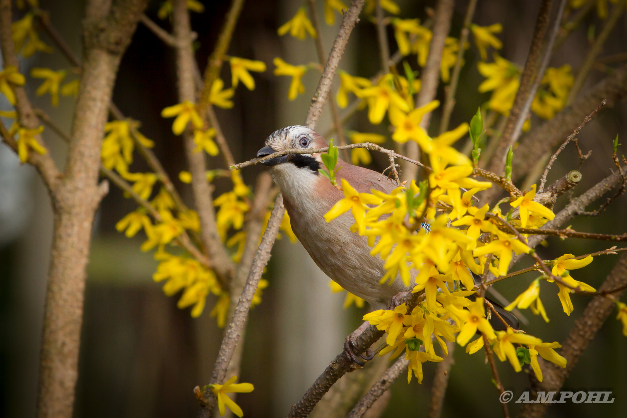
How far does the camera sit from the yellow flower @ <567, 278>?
397 millimeters.
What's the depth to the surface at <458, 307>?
392 millimeters.
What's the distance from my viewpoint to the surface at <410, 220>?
372 millimeters.
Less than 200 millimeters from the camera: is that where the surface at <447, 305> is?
No.
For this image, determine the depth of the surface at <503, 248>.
379 millimeters.
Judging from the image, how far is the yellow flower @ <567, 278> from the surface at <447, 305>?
77 millimeters.
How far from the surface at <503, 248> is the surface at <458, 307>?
45 millimeters.
